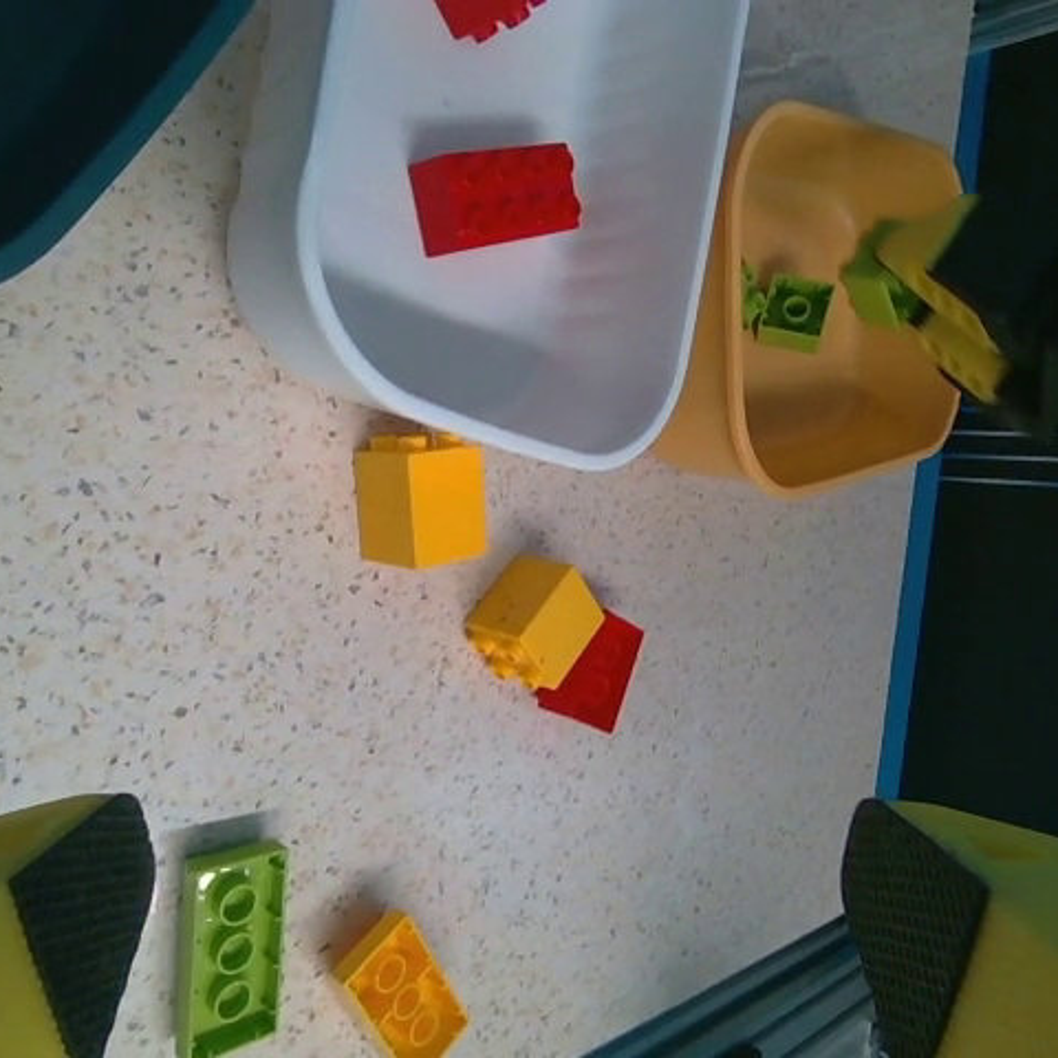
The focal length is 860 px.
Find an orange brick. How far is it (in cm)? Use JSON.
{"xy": [397, 986], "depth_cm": 30.5}
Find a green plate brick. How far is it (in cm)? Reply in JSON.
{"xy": [232, 944], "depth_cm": 27.4}
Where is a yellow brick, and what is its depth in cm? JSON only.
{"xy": [534, 616], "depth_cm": 32.1}
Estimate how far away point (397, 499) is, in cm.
28.1
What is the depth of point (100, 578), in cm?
24.2
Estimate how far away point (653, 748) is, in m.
0.434
